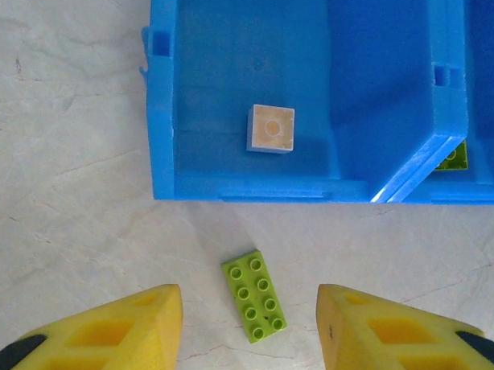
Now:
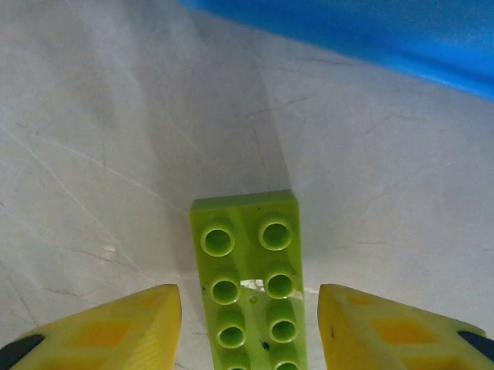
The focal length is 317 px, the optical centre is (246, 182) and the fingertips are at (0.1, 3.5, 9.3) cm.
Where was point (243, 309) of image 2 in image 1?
[252, 300]
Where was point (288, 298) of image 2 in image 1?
[268, 289]
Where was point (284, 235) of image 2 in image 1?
[259, 264]
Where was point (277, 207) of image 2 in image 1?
[254, 255]
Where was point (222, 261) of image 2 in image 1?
[239, 281]
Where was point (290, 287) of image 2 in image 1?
[267, 284]
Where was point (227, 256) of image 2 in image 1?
[240, 278]
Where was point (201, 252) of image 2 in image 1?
[231, 279]
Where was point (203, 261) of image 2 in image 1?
[232, 283]
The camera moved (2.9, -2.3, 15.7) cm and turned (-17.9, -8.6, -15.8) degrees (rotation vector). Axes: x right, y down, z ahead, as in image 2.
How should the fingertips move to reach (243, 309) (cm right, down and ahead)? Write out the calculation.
In image 1: (252, 300)
Lens distortion: small
With the camera's turn undone = (252, 300) rotated by (17.9, 8.6, 15.8) degrees = (280, 201)
Disparity in y = 201 - 309 = -108 px
Pixels from centre = 201 - 182 = 19 px
Depth = (focal length * move down - pixels from centre * move ahead) / disparity = (317 * (-2.3) - 19 * 15.7) / (-108) = (-729.1 - 298.3) / (-108) = -1027.4 / (-108) = 9.5 cm
Right of the camera = (x - centre x) * depth / focal length = (243 - 246) * 9.5 / 317 = -0.1 cm
Down from the camera = (y - centre y) * depth / focal length = (309 - 182) * 9.5 / 317 = 3.8 cm
Offset = (right, down, depth) - fingertips = (-0.1, 3.8, 9.5) - (0.1, 3.5, 9.3) = (-0.2, 0.3, 0.2) cm
Would the fingertips close on that exact spot? yes
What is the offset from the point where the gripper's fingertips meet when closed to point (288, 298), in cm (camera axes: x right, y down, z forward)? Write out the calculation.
In image 1: (268, 289)
Lens distortion: small
With the camera's turn undone = (268, 289) rotated by (17.9, 8.6, 15.8) degrees = (298, 196)
Disparity in y = 196 - 298 = -102 px
Pixels from centre = 196 - 182 = 14 px
Depth = (focal length * move down - pixels from centre * move ahead) / disparity = (317 * (-2.3) - 14 * 15.7) / (-102) = (-729.1 - 219.8) / (-102) = -948.9 / (-102) = 9.3 cm
Right of the camera = (x - centre x) * depth / focal length = (288 - 246) * 9.3 / 317 = 1.2 cm
Down from the camera = (y - centre y) * depth / focal length = (298 - 182) * 9.3 / 317 = 3.4 cm
Offset = (right, down, depth) - fingertips = (1.2, 3.4, 9.3) - (0.1, 3.5, 9.3) = (1.1, -0.1, 0.0) cm
Would the fingertips close on that exact spot? yes
